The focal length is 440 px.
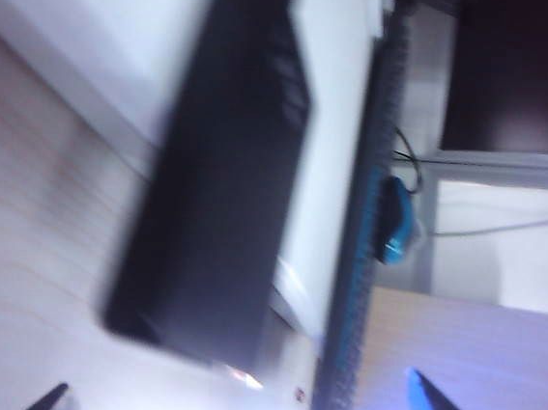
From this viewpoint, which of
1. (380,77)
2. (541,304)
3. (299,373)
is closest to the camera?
(380,77)

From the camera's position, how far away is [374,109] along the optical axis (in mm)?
432

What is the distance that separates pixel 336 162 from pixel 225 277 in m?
0.234

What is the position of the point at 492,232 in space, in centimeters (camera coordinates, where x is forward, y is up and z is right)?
(80.4, -5.0, 40.3)

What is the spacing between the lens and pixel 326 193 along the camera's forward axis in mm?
308

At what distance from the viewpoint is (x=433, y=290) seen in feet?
2.567

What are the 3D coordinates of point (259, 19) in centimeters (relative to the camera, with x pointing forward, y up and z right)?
(12.7, 5.3, -0.4)

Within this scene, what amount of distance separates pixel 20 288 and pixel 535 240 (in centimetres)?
84.2

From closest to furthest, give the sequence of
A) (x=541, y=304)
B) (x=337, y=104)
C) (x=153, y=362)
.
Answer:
(x=153, y=362)
(x=337, y=104)
(x=541, y=304)

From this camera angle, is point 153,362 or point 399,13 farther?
point 399,13

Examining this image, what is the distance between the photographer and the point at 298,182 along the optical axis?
177 mm

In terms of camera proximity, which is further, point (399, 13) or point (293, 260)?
point (399, 13)

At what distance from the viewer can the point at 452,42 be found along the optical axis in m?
0.505

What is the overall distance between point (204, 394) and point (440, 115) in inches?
19.70

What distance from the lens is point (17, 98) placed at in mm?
133

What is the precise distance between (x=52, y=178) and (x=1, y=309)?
0.043 meters

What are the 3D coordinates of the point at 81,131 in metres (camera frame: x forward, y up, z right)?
(0.158, 0.026, -0.068)

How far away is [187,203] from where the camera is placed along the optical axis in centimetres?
9.7

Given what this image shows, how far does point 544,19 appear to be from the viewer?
45.1 cm

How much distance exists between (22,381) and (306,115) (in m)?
0.139

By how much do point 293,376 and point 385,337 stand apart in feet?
0.630

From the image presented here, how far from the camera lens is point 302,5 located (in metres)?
0.206

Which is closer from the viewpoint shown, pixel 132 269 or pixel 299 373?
pixel 132 269
